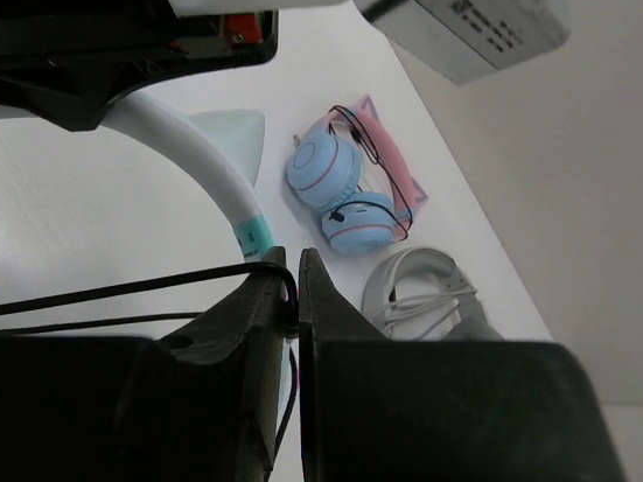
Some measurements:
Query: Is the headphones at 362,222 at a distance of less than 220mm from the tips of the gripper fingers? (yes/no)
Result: no
